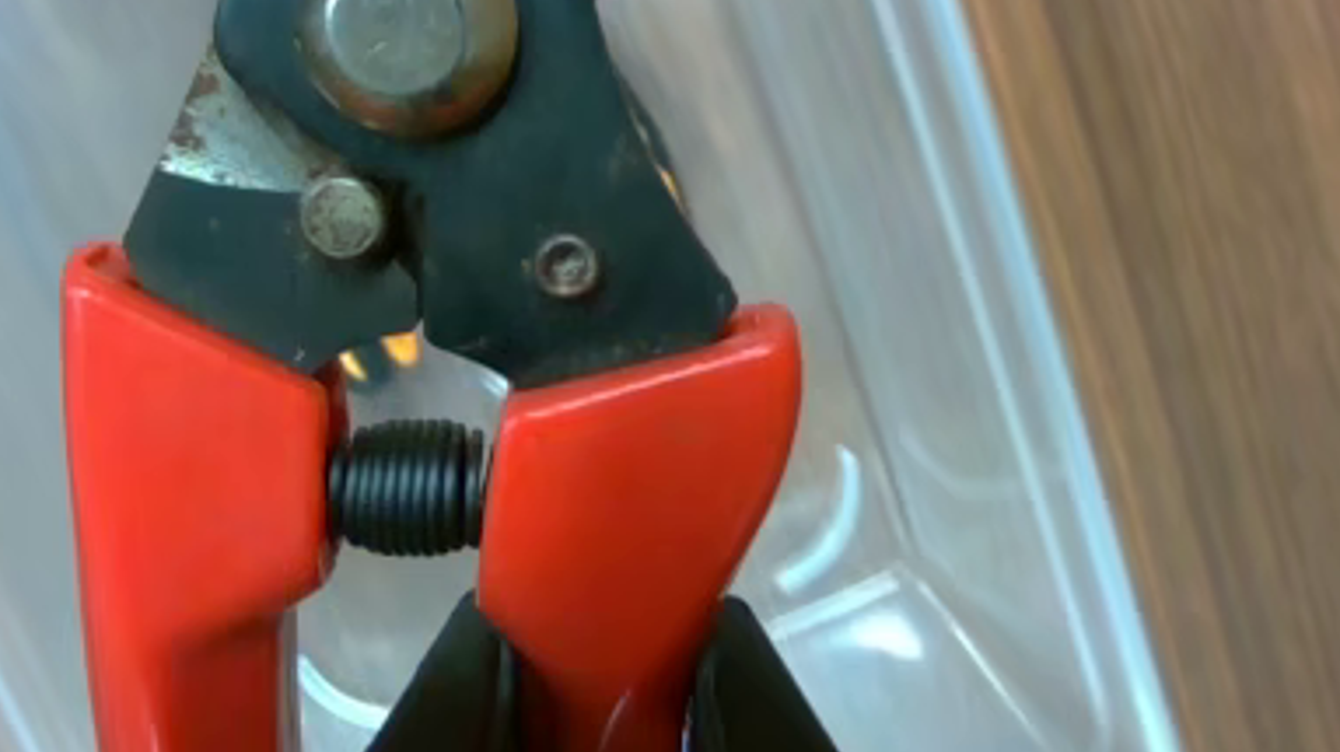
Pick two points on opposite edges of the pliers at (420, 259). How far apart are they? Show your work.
Actual size ≈ 4.3 cm
Edges: (69, 310), (689, 221)
Apparent size = sqrt((689 - 69)^2 + (310 - 221)^2) = 626 px
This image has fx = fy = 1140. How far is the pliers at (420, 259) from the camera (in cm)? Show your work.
Depth = focal length * actual size / apparent size = 1140 * 4.3 / 626 = 7.8 cm
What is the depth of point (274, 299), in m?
0.078
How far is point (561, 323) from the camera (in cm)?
7.9
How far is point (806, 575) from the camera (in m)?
0.284
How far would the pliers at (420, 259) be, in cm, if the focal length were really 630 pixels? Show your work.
Depth = focal length * actual size / apparent size = 630 * 4.3 / 626 = 4.3 cm
